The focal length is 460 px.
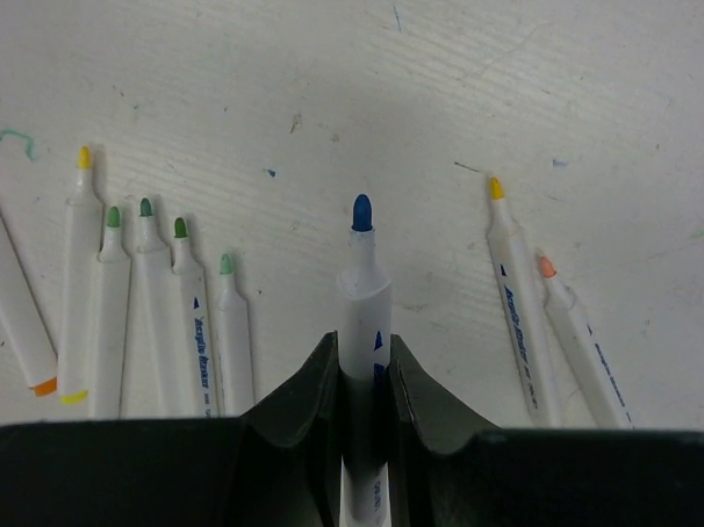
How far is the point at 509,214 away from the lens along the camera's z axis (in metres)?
0.163

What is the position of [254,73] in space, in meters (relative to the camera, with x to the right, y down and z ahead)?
(-0.034, -0.066, 0.160)

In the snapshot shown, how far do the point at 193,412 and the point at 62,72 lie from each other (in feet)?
0.474

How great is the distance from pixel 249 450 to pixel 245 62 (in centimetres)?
15.0

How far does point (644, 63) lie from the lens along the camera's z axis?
148mm

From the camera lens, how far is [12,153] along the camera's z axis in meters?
0.177

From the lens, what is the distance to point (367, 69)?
0.514 ft

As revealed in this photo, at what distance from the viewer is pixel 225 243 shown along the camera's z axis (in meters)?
0.181

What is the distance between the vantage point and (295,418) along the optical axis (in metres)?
0.079

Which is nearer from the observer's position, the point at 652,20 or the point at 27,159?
the point at 652,20

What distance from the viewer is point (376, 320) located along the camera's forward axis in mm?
111

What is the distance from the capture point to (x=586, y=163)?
159mm

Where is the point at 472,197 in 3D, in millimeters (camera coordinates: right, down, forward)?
(44, -24, 167)

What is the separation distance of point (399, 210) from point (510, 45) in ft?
0.220

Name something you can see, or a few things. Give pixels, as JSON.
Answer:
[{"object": "slim white marker pen", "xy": [366, 294]}]

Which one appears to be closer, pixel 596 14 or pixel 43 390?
pixel 596 14

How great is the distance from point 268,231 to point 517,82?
0.342 ft
